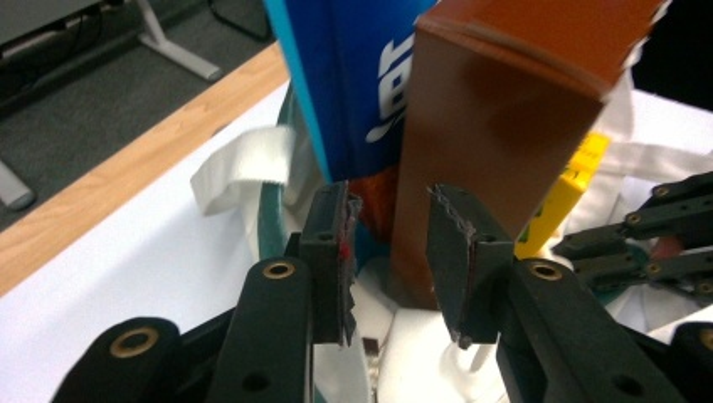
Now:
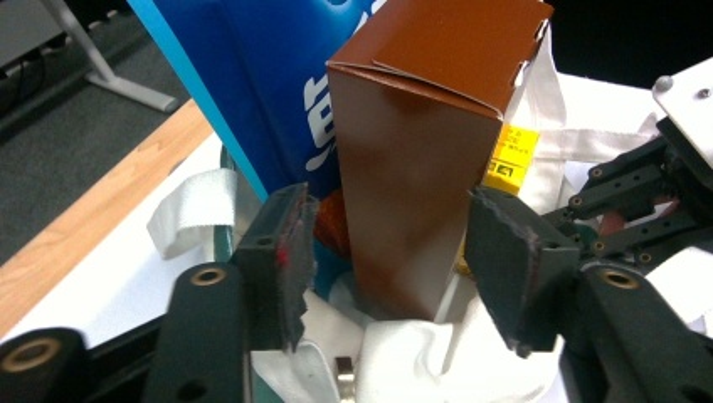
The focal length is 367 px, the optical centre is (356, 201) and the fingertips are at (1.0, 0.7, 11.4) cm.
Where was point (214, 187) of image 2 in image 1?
[270, 143]
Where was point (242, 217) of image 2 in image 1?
[291, 187]
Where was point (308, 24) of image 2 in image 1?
out of view
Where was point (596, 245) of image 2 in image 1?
[649, 268]
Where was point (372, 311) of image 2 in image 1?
[399, 297]
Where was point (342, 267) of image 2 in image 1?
[376, 251]
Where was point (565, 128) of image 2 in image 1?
[630, 141]
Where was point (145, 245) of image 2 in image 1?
[184, 198]
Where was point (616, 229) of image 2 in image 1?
[672, 254]
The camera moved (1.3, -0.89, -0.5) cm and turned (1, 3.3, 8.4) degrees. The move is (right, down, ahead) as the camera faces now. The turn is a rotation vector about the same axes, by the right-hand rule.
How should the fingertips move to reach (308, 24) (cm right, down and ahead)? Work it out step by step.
In image 1: out of view, so can't triangulate
Estimated depth: about 13.0 cm
Right of the camera = (x - centre x) * depth / focal length = (308 - 356) * 13.0 / 367 = -1.7 cm
Down from the camera = (y - centre y) * depth / focal length = (24 - 201) * 13.0 / 367 = -6.3 cm
From the fingertips = (right, down, depth) - fingertips = (-1.7, -6.3, 13.0) - (1.0, 0.7, 11.4) = (-2.7, -7.0, 1.6) cm
Between the fingers? no
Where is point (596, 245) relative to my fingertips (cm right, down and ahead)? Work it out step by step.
In image 1: (649, 268)
Lens distortion: small
Corrected for the turn = (649, 268) rotated by (-1, -3.3, -8.4) degrees = (623, 231)
Shift in x = 623 - 596 = 27 px
Pixels from centre = 623 - 356 = 267 px
Depth = (focal length * move right - pixels from centre * move ahead) / shift = (367 * 1.3 - 267 * (-0.5)) / 27 = (477.1 - (-133.5)) / 27 = 610.6 / 27 = 22.6 cm
Right of the camera = (x - centre x) * depth / focal length = (596 - 356) * 22.6 / 367 = 14.8 cm
Down from the camera = (y - centre y) * depth / focal length = (245 - 201) * 22.6 / 367 = 2.7 cm
From the fingertips = (right, down, depth) - fingertips = (14.8, 2.7, 22.6) - (1.0, 0.7, 11.4) = (13.8, 2.0, 11.2) cm
Between the fingers? no
